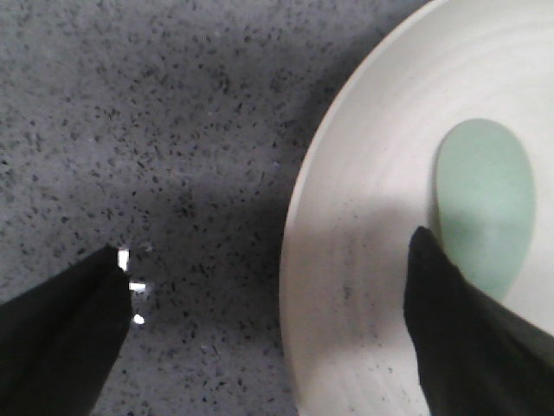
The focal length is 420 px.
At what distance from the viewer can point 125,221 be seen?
160mm

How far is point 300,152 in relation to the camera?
164mm

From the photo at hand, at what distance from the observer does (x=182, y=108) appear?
162mm

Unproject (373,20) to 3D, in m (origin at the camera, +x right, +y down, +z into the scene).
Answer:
(0.037, -0.066, 0.167)

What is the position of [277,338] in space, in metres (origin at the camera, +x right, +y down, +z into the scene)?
(0.000, 0.057, 0.163)

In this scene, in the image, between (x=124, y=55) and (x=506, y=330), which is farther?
(x=124, y=55)

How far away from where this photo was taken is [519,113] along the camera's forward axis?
0.17 metres

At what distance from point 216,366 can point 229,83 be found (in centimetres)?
10.7

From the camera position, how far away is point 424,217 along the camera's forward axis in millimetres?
164

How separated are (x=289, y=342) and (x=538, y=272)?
0.336 ft

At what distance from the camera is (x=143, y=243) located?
160mm

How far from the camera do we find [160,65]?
0.530 ft

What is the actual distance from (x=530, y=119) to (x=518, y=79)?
0.02 meters

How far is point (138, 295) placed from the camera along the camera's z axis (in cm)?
16.0

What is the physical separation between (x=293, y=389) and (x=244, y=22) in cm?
13.3

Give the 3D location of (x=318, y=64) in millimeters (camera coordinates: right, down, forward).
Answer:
(16, -48, 165)

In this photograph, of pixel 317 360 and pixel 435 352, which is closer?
pixel 435 352

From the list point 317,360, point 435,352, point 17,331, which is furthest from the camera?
point 317,360

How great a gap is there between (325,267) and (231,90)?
0.07 m

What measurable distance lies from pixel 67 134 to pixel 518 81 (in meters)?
0.17

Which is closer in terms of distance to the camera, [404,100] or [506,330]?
[506,330]

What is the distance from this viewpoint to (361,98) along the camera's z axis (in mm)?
142

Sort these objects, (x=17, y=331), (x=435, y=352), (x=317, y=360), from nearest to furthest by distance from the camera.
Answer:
(x=17, y=331) → (x=435, y=352) → (x=317, y=360)
